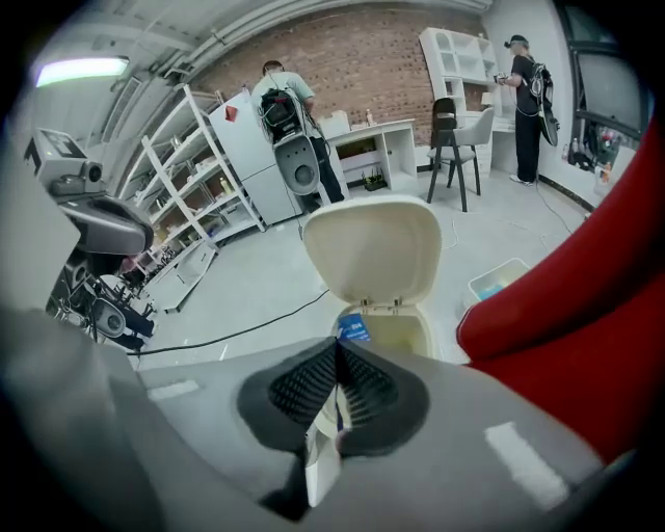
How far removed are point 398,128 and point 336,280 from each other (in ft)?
5.88

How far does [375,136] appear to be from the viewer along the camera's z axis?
5.147ft

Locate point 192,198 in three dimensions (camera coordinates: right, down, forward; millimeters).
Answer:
(-2459, -1100, 2071)

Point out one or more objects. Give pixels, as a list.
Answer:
- blue wrapper (353,328)

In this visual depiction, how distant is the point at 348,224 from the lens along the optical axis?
18.3 cm

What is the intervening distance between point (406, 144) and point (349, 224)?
199.6 cm

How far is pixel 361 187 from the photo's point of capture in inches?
79.89

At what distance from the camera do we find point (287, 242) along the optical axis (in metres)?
1.52

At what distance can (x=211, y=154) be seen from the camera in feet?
5.53

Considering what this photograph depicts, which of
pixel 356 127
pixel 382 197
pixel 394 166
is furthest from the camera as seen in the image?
pixel 394 166

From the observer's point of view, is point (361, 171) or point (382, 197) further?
point (361, 171)

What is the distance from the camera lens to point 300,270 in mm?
1149

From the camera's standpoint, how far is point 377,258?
219 mm

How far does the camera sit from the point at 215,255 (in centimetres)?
196.7

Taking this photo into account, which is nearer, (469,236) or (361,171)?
(469,236)

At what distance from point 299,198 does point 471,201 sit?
6.059 feet

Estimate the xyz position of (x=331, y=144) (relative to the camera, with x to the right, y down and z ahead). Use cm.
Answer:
(-2.6, -119.4, 138.3)

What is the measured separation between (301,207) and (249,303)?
51.14 inches
